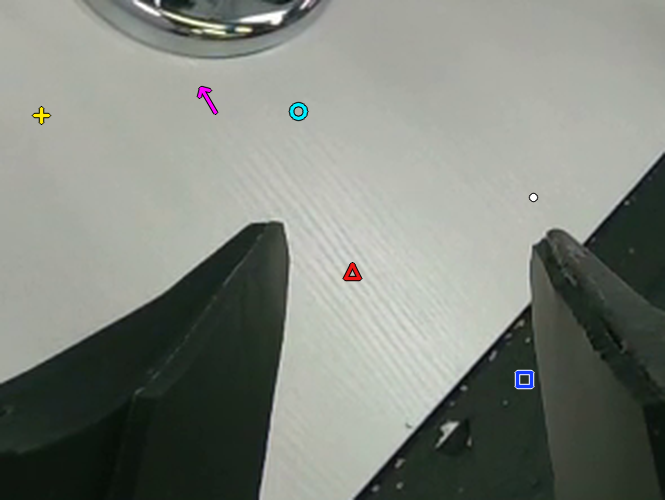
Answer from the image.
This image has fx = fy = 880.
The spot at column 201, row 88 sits 42.1 cm from the camera.
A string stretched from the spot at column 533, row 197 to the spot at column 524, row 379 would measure 9.6 cm.
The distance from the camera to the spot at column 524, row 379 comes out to 44.4 cm.
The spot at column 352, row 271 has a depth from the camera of 42.8 cm.
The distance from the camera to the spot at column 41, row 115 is 39.6 cm.
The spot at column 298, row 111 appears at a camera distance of 43.5 cm.
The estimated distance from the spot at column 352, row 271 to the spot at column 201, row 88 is 11.3 cm.
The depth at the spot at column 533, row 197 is 46.8 cm.
